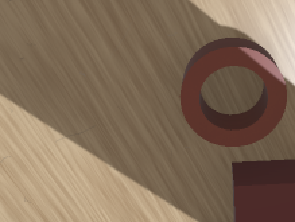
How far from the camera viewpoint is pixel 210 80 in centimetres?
21.9

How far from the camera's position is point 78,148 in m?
0.243

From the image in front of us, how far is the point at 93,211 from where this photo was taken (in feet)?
0.845

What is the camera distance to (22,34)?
223 mm

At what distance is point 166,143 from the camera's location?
0.236 m

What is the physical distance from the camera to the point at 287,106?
21.9 centimetres

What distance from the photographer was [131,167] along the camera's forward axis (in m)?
0.244

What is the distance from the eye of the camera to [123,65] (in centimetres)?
22.2

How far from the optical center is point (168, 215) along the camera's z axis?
0.253 m
